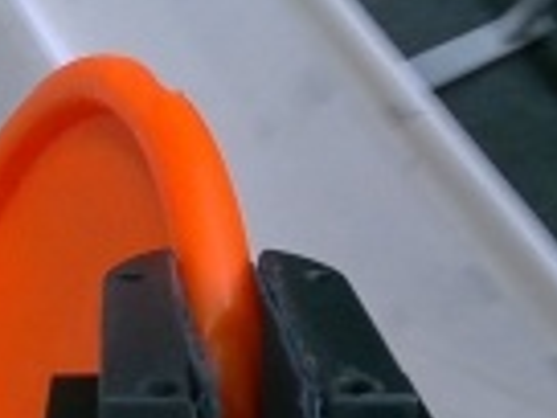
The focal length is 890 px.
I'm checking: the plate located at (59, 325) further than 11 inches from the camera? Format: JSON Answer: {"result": false}
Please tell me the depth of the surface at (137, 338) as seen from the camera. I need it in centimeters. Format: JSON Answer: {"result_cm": 8.9}
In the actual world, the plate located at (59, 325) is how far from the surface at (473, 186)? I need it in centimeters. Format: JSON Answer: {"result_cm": 18.7}
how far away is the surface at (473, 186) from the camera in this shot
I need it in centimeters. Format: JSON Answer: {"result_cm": 33.7}
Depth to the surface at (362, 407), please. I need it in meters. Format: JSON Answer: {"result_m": 0.079}
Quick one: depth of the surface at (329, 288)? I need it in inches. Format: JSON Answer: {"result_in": 4.1}
